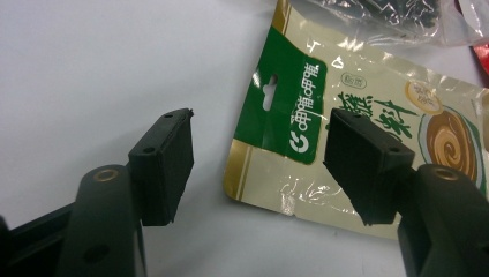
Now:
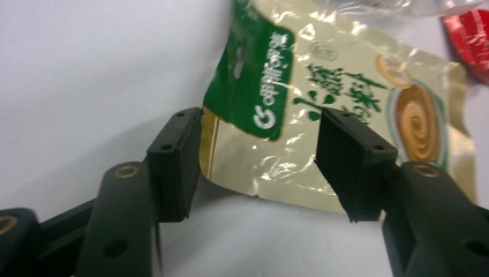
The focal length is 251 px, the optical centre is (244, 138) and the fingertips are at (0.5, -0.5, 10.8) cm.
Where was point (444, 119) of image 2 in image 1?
[479, 145]
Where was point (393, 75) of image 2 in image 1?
[424, 102]
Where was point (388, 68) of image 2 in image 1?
[418, 95]
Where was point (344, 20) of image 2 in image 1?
[372, 50]
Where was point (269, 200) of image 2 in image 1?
[304, 220]
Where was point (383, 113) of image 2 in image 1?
[414, 139]
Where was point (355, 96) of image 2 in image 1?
[385, 122]
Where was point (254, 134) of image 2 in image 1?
[288, 158]
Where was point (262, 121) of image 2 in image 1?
[297, 145]
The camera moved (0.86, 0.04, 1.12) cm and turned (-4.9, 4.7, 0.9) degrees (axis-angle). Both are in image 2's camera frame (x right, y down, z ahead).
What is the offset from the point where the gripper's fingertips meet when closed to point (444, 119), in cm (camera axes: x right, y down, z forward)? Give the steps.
Same point in image 1: (479, 145)
Lens distortion: small
Without the rotation = (479, 145) rotated by (4.9, -4.7, -0.9) degrees = (443, 120)
Parallax in x = 443 - 444 = -1 px, too small to triangulate
Depth ≈ 16.4 cm
Right of the camera = (x - centre x) × depth / focal length = (444 - 244) × 16.4 / 251 = 13.1 cm
Down from the camera = (y - centre y) × depth / focal length = (119 - 138) × 16.4 / 251 = -1.2 cm
From the fingertips = (right, down, depth) - fingertips = (13.1, -1.2, 16.4) - (0.5, -0.5, 10.8) = (12.6, -0.7, 5.6) cm
Between the fingers? no
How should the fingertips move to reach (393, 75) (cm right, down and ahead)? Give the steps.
Same point in image 1: (424, 102)
Lens distortion: small
Without the rotation = (424, 102) rotated by (4.9, -4.7, -0.9) degrees = (396, 80)
Parallax in y = 80 - 75 = 5 px, too small to triangulate
Depth ≈ 16.2 cm
Right of the camera = (x - centre x) × depth / focal length = (393 - 244) × 16.2 / 251 = 9.6 cm
Down from the camera = (y - centre y) × depth / focal length = (75 - 138) × 16.2 / 251 = -4.1 cm
From the fingertips = (right, down, depth) - fingertips = (9.6, -4.1, 16.2) - (0.5, -0.5, 10.8) = (9.1, -3.6, 5.4) cm
Between the fingers? no
